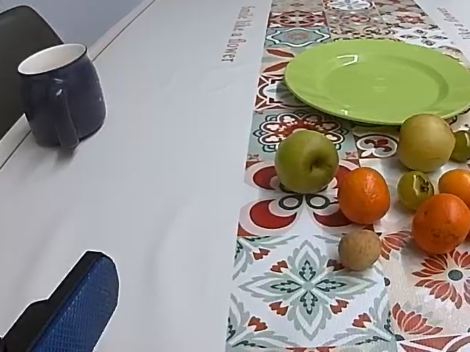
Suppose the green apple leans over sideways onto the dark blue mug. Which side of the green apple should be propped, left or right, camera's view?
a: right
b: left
b
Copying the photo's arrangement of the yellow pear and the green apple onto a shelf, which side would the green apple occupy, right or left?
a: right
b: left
b
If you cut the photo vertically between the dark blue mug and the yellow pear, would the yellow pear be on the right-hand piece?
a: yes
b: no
a
